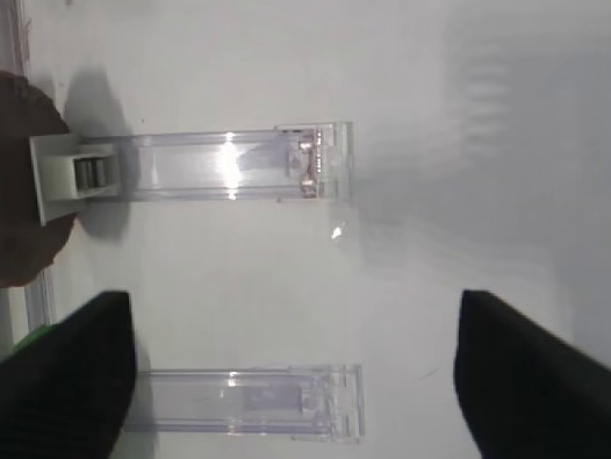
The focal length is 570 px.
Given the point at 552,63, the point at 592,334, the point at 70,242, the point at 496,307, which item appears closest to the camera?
the point at 496,307

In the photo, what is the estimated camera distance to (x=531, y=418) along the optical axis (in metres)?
0.091

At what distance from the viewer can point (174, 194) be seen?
0.289m

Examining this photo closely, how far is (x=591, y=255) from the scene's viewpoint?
0.273 metres

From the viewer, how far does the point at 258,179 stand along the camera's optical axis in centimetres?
28.3

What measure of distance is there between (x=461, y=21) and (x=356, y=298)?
5.54 inches

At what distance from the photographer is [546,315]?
28.0 centimetres

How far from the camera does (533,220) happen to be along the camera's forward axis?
0.894ft

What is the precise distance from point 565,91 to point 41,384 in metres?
0.252

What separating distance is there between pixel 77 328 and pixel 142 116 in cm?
20.3

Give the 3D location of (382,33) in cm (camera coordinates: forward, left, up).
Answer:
(26.4, -3.6, 9.2)

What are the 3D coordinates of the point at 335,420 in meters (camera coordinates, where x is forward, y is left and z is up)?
(0.302, -0.015, -0.100)

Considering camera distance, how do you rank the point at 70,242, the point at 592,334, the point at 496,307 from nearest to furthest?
the point at 496,307 → the point at 592,334 → the point at 70,242

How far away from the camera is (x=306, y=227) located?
28.5cm

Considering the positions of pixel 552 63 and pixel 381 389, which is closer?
pixel 552 63

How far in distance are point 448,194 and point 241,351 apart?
13.4 cm

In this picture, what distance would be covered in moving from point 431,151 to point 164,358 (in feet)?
0.578

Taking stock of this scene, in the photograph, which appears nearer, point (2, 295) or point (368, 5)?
point (368, 5)

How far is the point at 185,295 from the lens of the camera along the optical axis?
29.8 centimetres

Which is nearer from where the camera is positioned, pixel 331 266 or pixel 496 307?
pixel 496 307

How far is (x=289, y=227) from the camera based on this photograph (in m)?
0.285

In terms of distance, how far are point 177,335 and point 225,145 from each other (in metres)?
0.104

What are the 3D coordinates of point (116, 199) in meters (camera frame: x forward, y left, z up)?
(0.293, 0.098, 0.016)
